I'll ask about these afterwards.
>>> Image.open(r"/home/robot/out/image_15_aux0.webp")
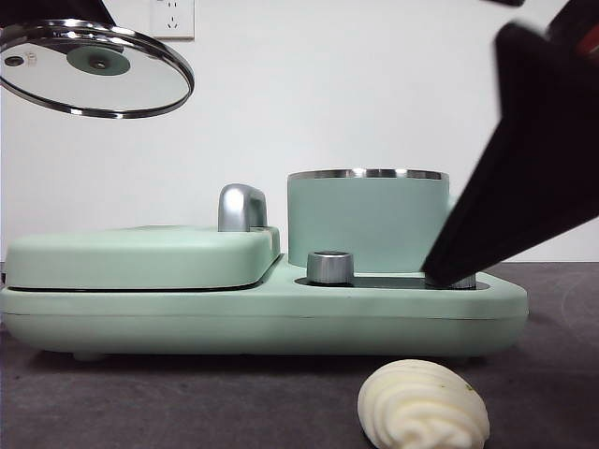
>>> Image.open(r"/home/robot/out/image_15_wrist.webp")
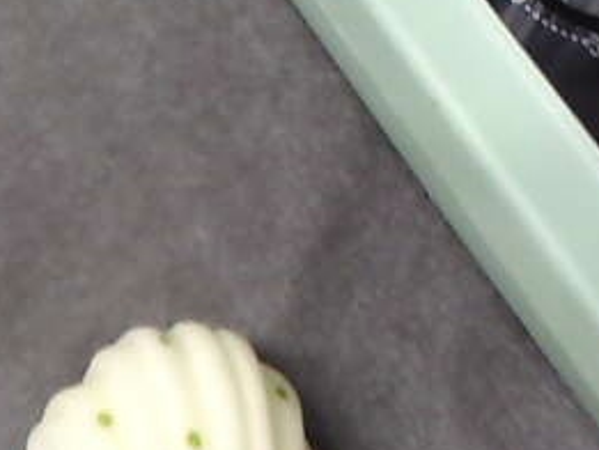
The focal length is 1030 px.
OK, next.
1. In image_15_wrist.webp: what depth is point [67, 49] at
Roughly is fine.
9 inches from the camera.
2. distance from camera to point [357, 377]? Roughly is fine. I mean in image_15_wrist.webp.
About 8 inches from the camera.
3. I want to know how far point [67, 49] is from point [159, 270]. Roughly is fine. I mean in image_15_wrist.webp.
My estimate is 2 inches.
